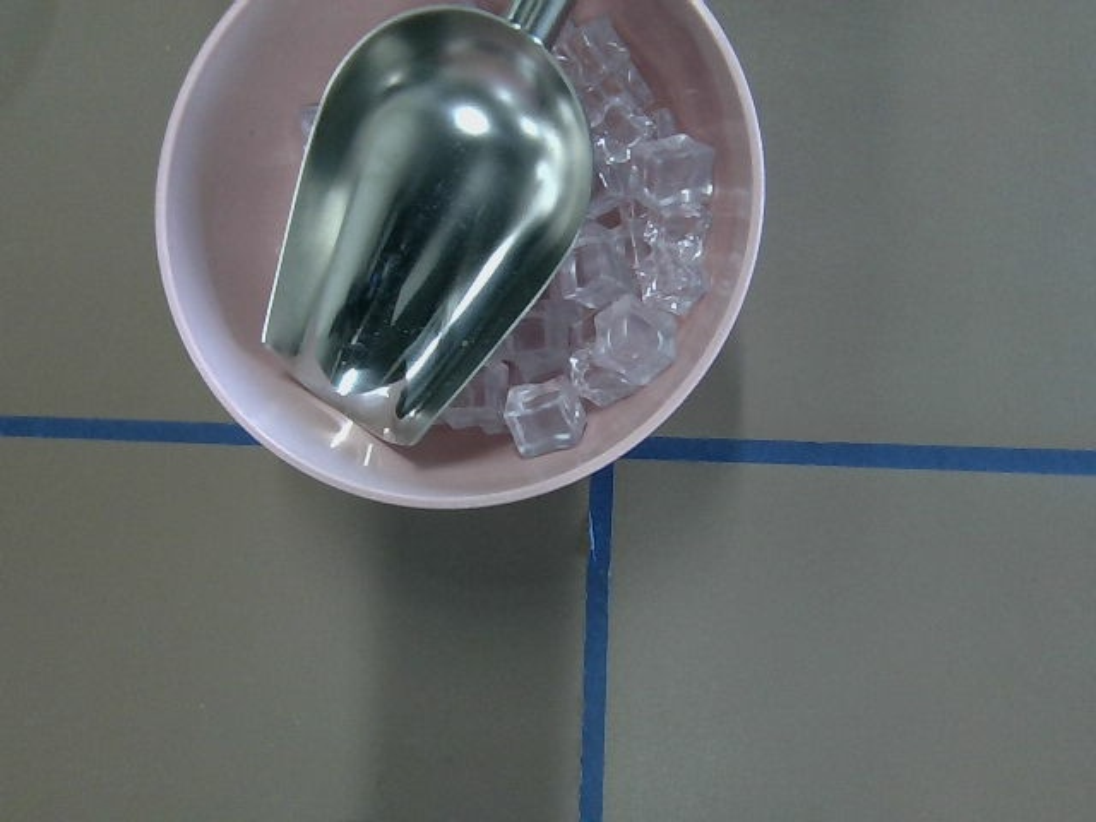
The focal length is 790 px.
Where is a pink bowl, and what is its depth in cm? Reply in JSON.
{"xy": [204, 345], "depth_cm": 26.9}
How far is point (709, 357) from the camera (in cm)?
24.4
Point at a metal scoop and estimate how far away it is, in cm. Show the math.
Pixel: (428, 204)
Opposite edges: (300, 175), (569, 245)
Apparent size = √((569 - 300)² + (245 - 175)²) = 278 px
Physical size ≈ 9.7 cm
Depth = focal length · physical size / apparent size = 790 · 9.7 / 278 = 27.6 cm
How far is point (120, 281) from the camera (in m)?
0.375
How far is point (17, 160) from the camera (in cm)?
38.5
